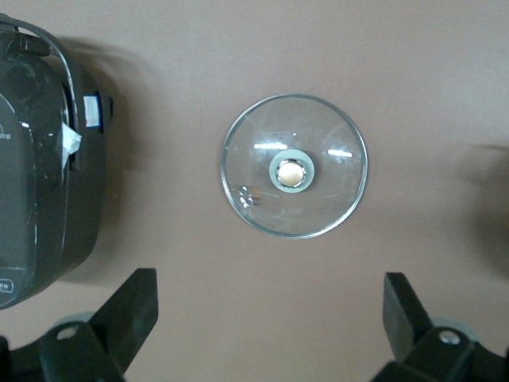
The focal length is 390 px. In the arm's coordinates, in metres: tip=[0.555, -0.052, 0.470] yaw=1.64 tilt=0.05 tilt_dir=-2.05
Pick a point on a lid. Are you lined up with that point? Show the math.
Lid: at (295, 155)
Where the gripper would land: (300, 171)
Gap right in the picture ≈ -0.007 m
Gap up in the picture ≈ 0.023 m
Picture right, in the arm's axes = (cos(yaw), sin(yaw)) = (cos(1.64), sin(1.64)) = (-0.069, 0.998)
Picture up, in the arm's axes = (-sin(yaw), cos(yaw)) = (-0.998, -0.069)
Move = gap right × picture right + gap up × picture up = -0.007 × (-0.069, 0.998) + 0.023 × (-0.998, -0.069) = (-0.022, -0.009) m
Goal = tip + move = (0.555, -0.052) + (-0.022, -0.009) = (0.533, -0.061) m
Length of the move = √((-0.022)² + (-0.009)²) = 0.024 m
Lined up (within 0.02 m)? 0.024 ≥ 0.02, so no
